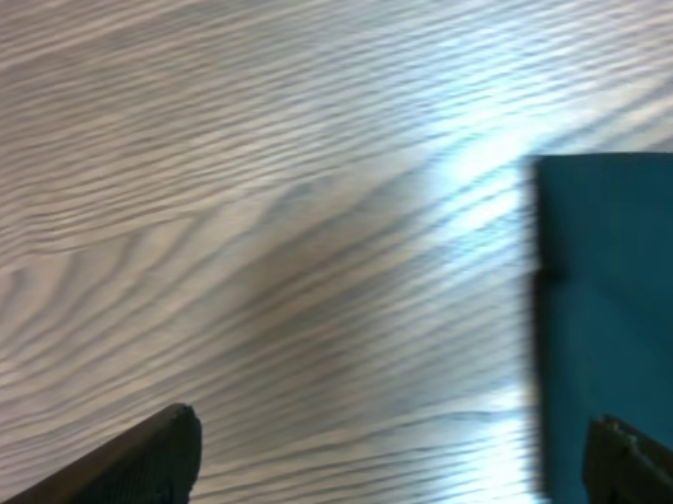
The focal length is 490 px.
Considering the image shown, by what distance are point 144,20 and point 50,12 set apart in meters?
0.044

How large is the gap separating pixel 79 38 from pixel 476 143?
18.8 centimetres

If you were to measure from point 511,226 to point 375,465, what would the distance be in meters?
0.133

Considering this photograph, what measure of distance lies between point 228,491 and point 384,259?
0.462 feet

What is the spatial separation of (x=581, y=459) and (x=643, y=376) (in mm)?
50

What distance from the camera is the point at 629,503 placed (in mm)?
72

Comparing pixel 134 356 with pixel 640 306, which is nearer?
pixel 640 306

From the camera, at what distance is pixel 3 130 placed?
0.251 meters

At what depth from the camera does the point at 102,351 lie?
0.833 feet

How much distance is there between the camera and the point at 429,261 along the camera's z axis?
22.6 cm

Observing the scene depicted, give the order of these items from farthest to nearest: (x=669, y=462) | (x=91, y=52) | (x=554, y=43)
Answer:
(x=91, y=52), (x=554, y=43), (x=669, y=462)

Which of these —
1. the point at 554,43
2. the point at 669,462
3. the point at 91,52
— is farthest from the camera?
the point at 91,52

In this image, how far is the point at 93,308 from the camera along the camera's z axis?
25.2 centimetres

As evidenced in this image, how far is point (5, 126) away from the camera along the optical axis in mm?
250

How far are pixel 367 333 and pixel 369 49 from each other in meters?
0.131

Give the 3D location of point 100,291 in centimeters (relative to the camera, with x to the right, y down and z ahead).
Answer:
(-11.2, 1.9, 25.1)

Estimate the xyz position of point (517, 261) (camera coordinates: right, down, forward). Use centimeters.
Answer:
(8.4, 0.4, 22.0)

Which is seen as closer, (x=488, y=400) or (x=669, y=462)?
(x=669, y=462)

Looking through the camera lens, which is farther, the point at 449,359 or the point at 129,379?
the point at 129,379

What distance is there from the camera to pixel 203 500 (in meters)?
0.254

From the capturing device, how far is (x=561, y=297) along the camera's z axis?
21.8cm

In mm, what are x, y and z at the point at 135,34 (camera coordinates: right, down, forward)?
(-91, -100, 237)

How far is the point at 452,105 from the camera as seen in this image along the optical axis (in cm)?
21.8
